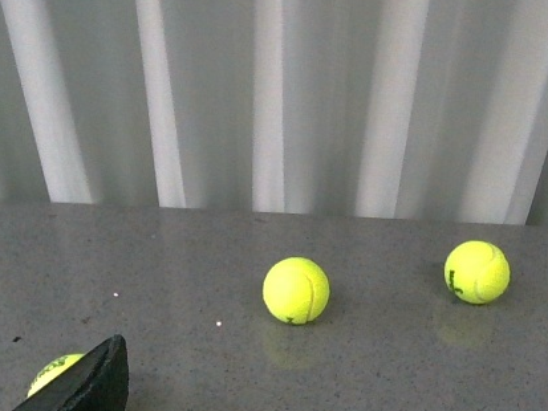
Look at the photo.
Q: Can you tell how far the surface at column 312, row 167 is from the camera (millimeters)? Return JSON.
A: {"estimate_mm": 729}
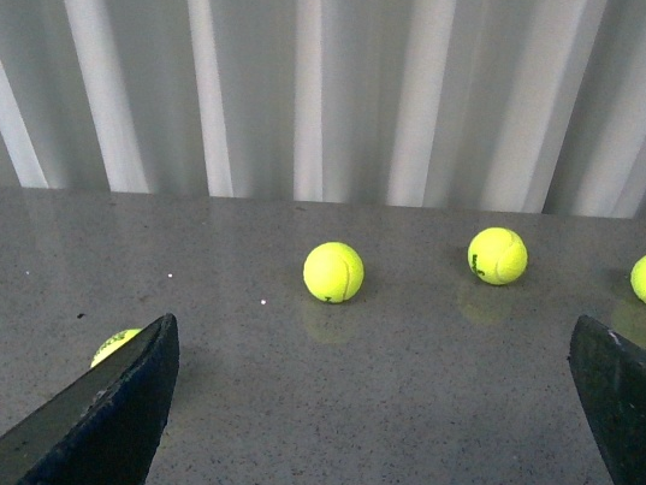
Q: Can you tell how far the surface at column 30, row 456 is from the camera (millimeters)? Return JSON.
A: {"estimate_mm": 63}
